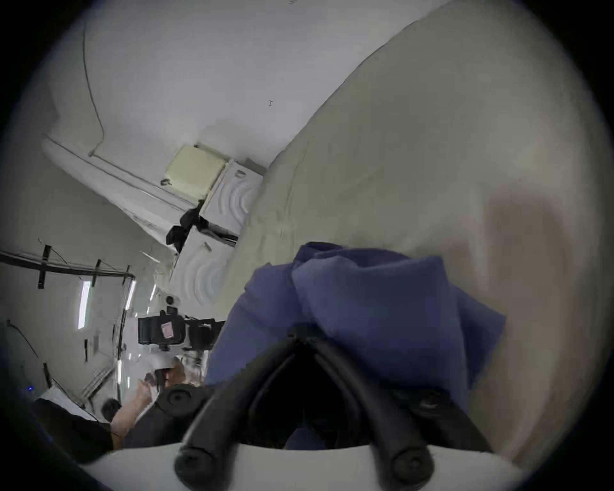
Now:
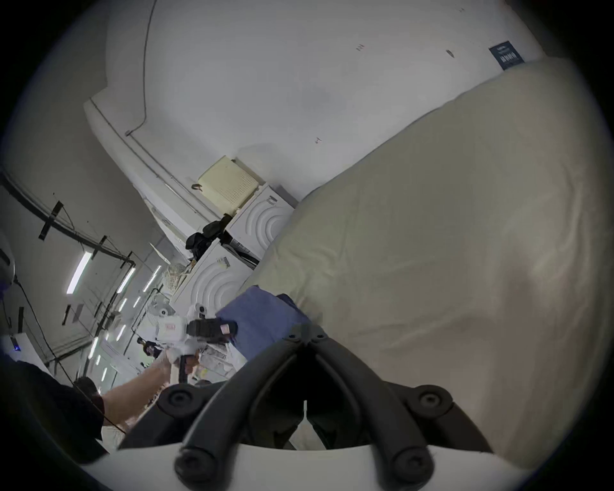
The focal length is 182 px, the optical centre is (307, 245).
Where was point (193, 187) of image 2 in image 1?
[162, 183]
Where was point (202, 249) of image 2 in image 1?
[182, 240]
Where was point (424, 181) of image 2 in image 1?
[361, 104]
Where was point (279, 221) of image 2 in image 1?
[250, 192]
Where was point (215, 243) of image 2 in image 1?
[192, 231]
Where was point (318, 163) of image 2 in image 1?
[277, 125]
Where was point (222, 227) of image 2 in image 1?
[196, 214]
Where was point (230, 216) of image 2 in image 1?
[203, 200]
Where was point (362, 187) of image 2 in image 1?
[312, 135]
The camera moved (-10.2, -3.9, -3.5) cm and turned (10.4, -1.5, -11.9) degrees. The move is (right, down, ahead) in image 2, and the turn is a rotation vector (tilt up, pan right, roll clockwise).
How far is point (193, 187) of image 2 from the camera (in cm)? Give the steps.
Same point in image 1: (162, 183)
Lens distortion: too large to triangulate
Depth ≈ 139.1 cm
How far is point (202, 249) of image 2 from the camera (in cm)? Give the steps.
Same point in image 1: (182, 240)
Lens distortion: too large to triangulate
Depth ≈ 113.1 cm
